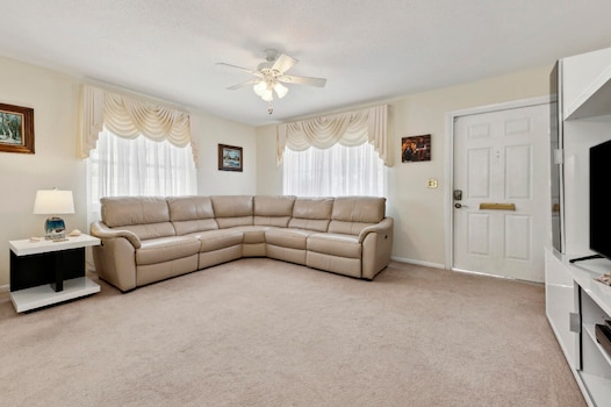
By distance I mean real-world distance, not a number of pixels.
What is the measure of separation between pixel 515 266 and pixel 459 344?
204cm

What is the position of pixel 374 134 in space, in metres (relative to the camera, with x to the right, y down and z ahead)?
(1.02, -1.07, 4.26)

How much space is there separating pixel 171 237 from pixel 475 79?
4.43 meters

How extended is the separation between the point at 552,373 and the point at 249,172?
502 cm

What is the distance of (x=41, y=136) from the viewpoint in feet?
9.45

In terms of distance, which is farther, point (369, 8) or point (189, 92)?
point (189, 92)

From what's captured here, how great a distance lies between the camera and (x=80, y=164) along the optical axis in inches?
127

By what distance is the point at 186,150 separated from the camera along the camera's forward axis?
176 inches

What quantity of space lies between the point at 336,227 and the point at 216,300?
2.19 metres

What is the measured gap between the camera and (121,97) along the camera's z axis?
3450 mm

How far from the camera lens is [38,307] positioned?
2347 millimetres

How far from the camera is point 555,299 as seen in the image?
7.02 feet

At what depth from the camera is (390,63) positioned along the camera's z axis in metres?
3.01

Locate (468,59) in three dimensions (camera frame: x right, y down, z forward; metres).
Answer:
(1.69, -1.52, 2.99)

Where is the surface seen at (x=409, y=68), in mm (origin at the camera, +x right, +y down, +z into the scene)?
(1147, -1536, 3148)

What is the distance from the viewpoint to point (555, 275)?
6.87ft

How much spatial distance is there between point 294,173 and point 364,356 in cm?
384

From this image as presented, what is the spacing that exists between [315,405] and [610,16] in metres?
3.48

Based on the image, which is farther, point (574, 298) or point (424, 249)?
point (424, 249)

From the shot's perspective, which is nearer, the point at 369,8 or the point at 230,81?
the point at 369,8

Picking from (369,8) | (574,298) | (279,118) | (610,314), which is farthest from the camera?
(279,118)

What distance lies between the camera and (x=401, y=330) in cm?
225

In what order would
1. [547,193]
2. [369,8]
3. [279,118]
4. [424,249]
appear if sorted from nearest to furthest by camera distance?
[369,8] → [547,193] → [424,249] → [279,118]
